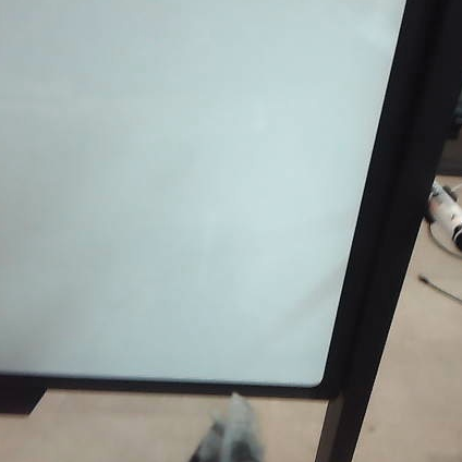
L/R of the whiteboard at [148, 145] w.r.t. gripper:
Left.
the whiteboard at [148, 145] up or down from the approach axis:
Down.
